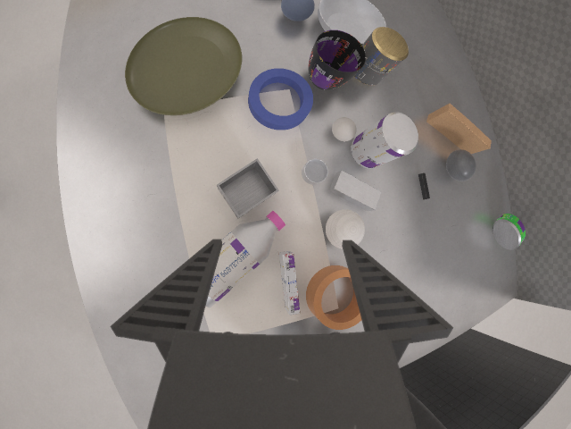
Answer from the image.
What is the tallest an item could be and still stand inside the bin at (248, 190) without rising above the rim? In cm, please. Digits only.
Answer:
4.7
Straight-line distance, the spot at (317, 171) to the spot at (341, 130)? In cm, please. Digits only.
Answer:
8.1
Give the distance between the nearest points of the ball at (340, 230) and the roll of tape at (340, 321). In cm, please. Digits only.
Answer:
3.0
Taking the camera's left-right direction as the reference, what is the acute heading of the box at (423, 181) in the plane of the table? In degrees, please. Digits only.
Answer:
79
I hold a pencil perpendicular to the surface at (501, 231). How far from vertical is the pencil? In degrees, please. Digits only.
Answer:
90
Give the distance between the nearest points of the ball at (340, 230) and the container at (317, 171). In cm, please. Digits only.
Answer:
5.4
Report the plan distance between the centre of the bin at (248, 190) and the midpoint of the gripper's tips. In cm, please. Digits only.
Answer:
6.4
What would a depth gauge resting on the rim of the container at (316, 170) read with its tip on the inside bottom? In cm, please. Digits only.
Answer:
1.6
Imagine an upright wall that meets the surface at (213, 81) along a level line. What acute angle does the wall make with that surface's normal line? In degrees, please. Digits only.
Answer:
1
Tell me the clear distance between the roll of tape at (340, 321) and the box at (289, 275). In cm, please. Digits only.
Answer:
2.0
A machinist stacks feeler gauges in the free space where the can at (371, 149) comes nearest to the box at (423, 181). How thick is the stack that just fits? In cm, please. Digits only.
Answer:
8.9
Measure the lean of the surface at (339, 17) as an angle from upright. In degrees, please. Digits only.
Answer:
89
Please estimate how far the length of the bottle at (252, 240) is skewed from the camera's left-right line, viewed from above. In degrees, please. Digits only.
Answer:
41
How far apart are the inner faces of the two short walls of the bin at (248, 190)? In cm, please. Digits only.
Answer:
6.6
